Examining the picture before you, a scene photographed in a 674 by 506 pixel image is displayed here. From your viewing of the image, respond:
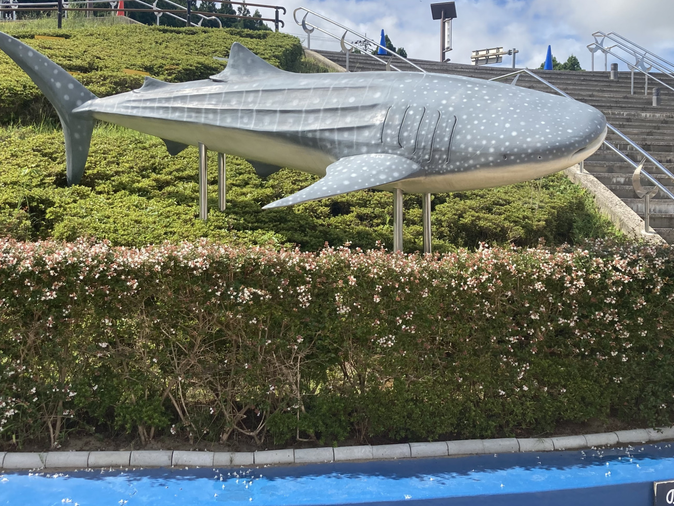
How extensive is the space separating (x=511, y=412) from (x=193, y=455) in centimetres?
228

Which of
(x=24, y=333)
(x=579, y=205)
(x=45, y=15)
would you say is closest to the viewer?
(x=24, y=333)

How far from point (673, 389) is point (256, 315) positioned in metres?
3.22

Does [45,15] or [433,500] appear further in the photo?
[45,15]

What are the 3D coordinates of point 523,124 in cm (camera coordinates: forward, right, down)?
(552, 163, -112)

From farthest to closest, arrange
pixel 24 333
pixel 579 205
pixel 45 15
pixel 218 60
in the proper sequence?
pixel 45 15 > pixel 218 60 > pixel 579 205 > pixel 24 333

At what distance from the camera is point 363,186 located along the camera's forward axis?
5.43 meters

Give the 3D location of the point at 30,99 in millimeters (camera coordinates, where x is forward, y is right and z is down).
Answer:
(10429, -4738, -2394)

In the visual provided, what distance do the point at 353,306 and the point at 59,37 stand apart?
559 inches

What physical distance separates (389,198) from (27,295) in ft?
16.7

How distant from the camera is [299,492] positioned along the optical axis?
4.18m

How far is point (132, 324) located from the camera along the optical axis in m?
4.75

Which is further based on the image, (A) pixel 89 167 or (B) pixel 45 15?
(B) pixel 45 15

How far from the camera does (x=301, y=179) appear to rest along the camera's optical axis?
916 cm

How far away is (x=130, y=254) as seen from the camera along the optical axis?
4683 millimetres

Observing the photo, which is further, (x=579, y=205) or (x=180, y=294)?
(x=579, y=205)

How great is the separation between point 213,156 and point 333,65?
32.4 feet

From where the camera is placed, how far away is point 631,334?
15.7 ft

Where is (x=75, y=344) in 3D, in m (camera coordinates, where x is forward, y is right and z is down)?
(4.75, -1.80, 0.63)

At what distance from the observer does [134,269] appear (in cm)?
462

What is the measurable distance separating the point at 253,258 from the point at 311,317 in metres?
0.58

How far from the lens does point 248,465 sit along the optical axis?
4.61 m

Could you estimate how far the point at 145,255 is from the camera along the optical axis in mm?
4631
